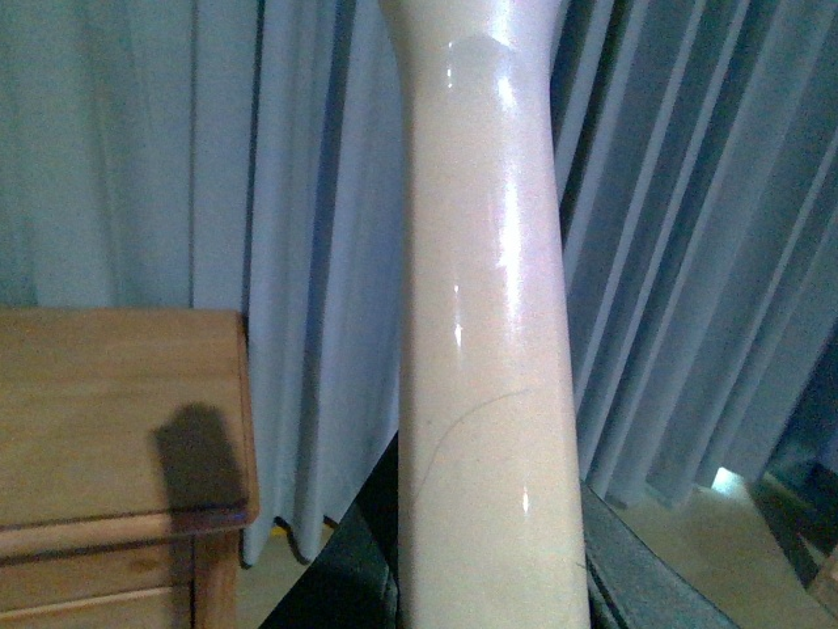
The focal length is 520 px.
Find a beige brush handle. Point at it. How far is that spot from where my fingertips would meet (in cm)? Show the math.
Where the fingertips would meet: at (459, 438), depth ≈ 10.0 cm
Beige brush handle: at (485, 329), depth ≈ 7.1 cm
Ahead = object depth - fingertip depth = 7.1 - 10.0 = -2.9 cm
Right of the fingertips ≈ 0.1 cm
Down from the fingertips ≈ -2.1 cm
Straight-line distance = √(ahead² + right² + down²) = √((-2.9)² + 0.1² + (-2.1)²) = 3.6 cm
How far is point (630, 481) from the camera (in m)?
1.288
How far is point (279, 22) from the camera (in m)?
0.622
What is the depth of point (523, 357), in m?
0.070
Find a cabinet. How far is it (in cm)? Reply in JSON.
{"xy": [106, 395], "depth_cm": 55.5}
